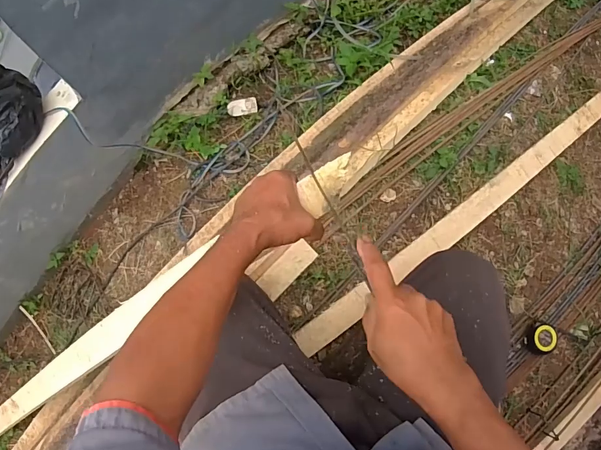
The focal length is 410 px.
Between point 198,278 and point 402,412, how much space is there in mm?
304

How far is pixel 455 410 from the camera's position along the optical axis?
31.0cm

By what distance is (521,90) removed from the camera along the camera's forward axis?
2.981 feet

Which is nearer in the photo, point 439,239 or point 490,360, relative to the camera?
point 490,360

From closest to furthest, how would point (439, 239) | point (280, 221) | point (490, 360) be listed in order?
1. point (280, 221)
2. point (490, 360)
3. point (439, 239)

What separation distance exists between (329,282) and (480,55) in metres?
0.69

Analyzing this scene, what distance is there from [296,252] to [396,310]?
44.3 centimetres

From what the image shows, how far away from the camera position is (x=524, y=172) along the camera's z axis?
2.693ft

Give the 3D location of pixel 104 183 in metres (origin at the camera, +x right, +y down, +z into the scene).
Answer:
(-0.439, -0.104, 0.836)

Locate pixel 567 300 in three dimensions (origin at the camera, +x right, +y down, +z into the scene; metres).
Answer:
(0.627, 0.159, 0.790)

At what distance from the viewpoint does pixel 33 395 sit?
66.3cm

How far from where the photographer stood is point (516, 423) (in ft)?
2.35

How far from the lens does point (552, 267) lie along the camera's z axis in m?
0.82

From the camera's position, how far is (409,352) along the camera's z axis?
0.34m

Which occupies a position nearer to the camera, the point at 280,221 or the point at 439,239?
the point at 280,221

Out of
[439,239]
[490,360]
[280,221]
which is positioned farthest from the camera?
[439,239]

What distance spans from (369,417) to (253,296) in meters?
0.28

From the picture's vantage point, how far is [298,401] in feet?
1.56

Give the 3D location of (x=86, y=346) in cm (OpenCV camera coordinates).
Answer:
(-37.2, 19.7, 60.6)

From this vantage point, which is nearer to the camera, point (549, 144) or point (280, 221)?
point (280, 221)

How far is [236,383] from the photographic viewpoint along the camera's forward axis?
20.50 inches

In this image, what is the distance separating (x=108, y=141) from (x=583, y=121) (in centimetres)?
113.0

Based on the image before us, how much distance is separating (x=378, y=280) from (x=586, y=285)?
0.75 m
